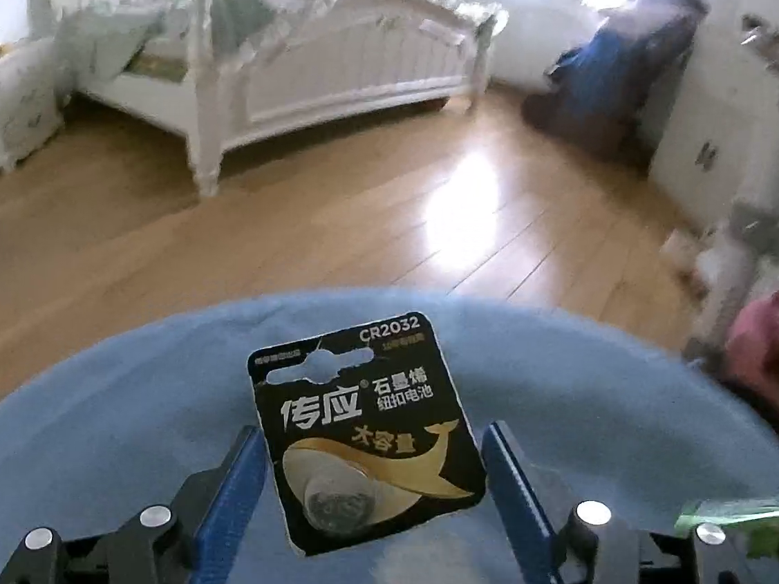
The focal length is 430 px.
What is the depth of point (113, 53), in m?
1.328
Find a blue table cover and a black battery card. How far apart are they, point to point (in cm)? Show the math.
Blue table cover: at (73, 453), depth ≈ 13.0 cm
Black battery card: at (367, 439), depth ≈ 11.2 cm
Difference in the image plane ≈ 11.7 cm
Depth difference = 13.0 − 11.2 = 1.8 cm
Distance = √(difference in the image plane² + depth difference²) = √(11.7² + 1.8²) = 11.8 cm
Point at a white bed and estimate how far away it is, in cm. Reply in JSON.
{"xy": [314, 66], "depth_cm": 133.6}
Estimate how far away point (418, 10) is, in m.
1.515
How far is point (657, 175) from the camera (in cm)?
205.8
